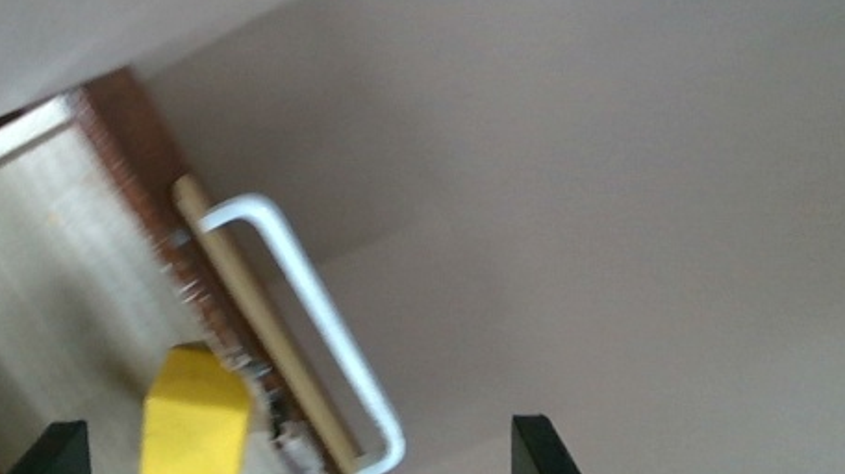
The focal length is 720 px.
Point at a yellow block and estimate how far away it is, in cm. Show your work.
Pixel: (199, 400)
Edges: (145, 409), (246, 425)
Span in the image = √((246 − 145)² + (425 − 409)²) = 102 px
True span ≈ 4.9 cm
Distance from the camera = focal length × true span / span in the image = 720 × 4.9 / 102 = 34.6 cm
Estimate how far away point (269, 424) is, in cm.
34.1
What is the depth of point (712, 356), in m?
0.509
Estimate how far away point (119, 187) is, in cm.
29.1
